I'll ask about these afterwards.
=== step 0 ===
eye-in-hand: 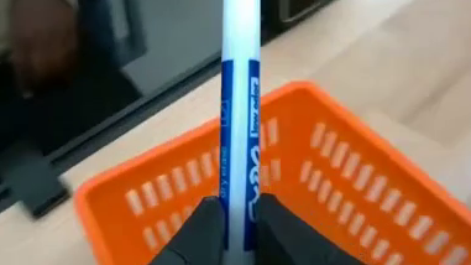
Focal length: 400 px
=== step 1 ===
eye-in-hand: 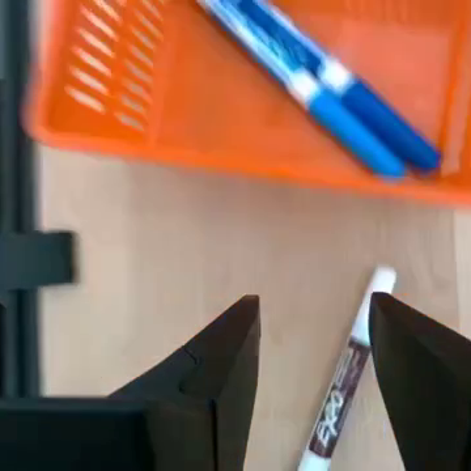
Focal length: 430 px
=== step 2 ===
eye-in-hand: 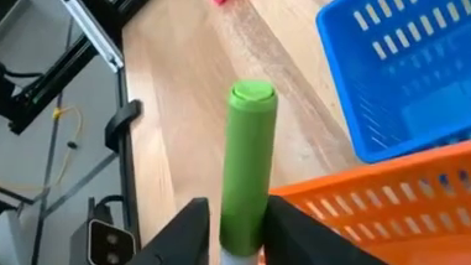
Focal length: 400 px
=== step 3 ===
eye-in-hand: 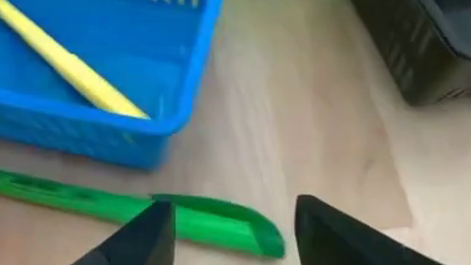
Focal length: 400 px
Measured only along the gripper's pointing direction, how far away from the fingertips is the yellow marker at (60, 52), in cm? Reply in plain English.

Around 9.4 cm to go.

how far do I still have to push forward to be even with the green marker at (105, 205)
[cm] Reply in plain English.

4.6 cm along the approach axis.

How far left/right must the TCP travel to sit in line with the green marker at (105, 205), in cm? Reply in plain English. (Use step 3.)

It comes to 4.5 cm left.

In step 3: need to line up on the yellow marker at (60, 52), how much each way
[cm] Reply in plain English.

Approximately 7.3 cm left and 3.0 cm up.

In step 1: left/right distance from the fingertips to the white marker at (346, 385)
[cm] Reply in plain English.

My estimate is 2.0 cm right.

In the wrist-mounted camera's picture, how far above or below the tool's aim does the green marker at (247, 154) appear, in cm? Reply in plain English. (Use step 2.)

A correction of 2.3 cm up.

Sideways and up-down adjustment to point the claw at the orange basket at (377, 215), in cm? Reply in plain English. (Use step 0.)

I'd say 6.7 cm right and 3.2 cm down.

